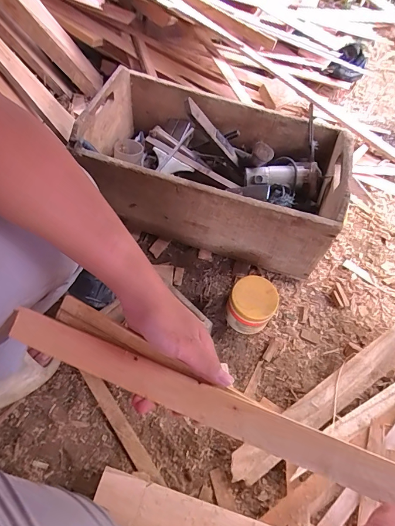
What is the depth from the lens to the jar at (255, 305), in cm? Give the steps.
Opposite edges: (251, 275), (251, 335)
True span across the line of sight ~ 13.3 cm
Span in the image = 335 - 275 = 60 px
Focal length ~ 350 px
Distance = focal length * true span / span in the image = 350 * 13.3 / 60 = 77.6 cm
